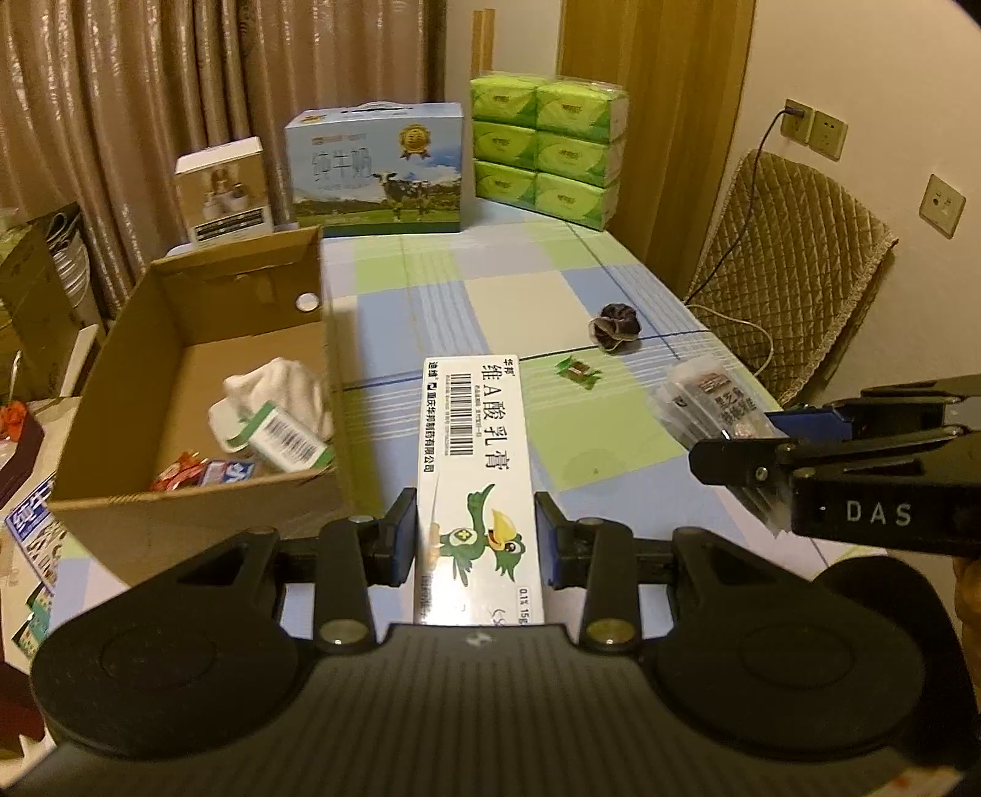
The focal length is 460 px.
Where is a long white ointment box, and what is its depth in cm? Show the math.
Position in the image: (475, 453)
Edges: (417, 490), (533, 490)
Span in pixels = 533 - 417 = 116 px
True span ≈ 3.7 cm
Distance from the camera = focal length * true span / span in pixels = 460 * 3.7 / 116 = 14.7 cm
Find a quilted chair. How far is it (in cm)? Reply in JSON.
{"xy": [790, 270], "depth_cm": 78.0}
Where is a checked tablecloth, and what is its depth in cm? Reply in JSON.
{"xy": [503, 293], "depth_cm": 60.7}
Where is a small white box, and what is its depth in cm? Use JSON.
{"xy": [223, 189], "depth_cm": 54.6}
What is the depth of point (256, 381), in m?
0.370
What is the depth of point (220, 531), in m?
0.244
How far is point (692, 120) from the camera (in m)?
0.830
